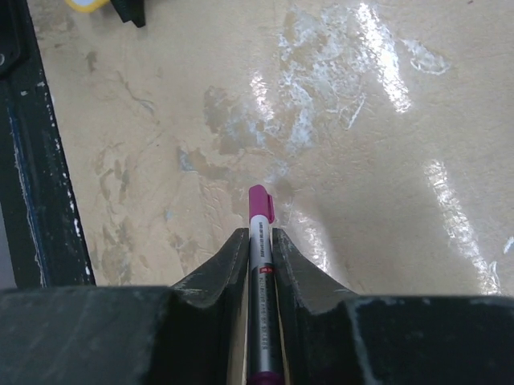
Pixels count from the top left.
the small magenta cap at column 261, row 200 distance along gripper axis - 3.3 cm
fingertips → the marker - 7.0 cm
